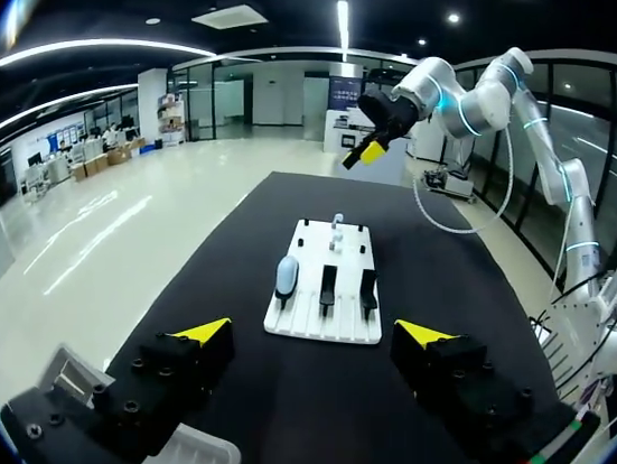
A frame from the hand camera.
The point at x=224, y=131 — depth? Depth: 5018 millimeters.
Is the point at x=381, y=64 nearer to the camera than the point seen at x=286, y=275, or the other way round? That's the point seen at x=286, y=275.
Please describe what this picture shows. The picture shows a wide-angle view of a bright indoor workspace in which a white board holding several small items rests on a black-covered table, with black and yellow gripper fingers in the foreground and a white robotic arm on the right.
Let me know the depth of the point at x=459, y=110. The camera is 379 millimeters from the point at x=459, y=110.
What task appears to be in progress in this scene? A robot appears to be preparing to handle the small items on a board.
